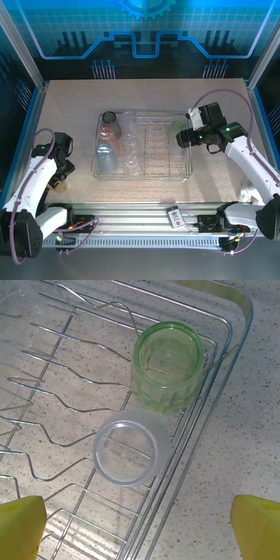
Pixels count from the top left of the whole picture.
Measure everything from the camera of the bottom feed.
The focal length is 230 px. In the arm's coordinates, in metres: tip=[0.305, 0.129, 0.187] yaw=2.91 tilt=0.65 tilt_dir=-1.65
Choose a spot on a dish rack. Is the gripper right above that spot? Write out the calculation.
Dish rack: pixel (240, 302)
Spot straight below the gripper: (153, 478)
Error right in the picture ≈ 0.073 m
Error up in the picture ≈ 0.138 m
Picture right, in the arm's axes = (cos(yaw), sin(yaw)) = (cos(2.91), sin(2.91)) = (-0.973, 0.230)
Picture up, in the arm's axes = (-sin(yaw), cos(yaw)) = (-0.230, -0.973)
Move = error right × picture right + error up × picture up = 0.073 × (-0.973, 0.230) + 0.138 × (-0.230, -0.973) = (-0.103, -0.117) m
Goal = tip + move = (0.305, 0.129) + (-0.103, -0.117) = (0.202, 0.012) m
Distance to move = √((-0.103)² + (-0.117)²) = 0.156 m
Lined up (within 0.02 m)? 0.156 ≥ 0.02, so no
